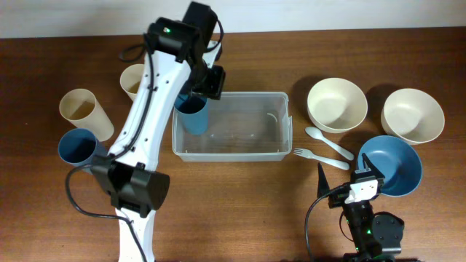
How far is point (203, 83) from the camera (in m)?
0.664
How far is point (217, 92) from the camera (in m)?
0.673
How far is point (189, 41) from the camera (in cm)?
50.3
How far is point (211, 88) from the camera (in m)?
0.677
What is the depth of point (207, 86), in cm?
67.9
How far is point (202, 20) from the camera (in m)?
0.576
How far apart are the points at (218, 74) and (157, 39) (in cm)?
19.5
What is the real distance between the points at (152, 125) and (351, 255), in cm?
50.7
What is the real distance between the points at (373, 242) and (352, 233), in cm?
7.4
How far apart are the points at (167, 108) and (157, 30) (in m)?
0.121
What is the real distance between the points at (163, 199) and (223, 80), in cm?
27.6
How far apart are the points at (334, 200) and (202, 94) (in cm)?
35.3
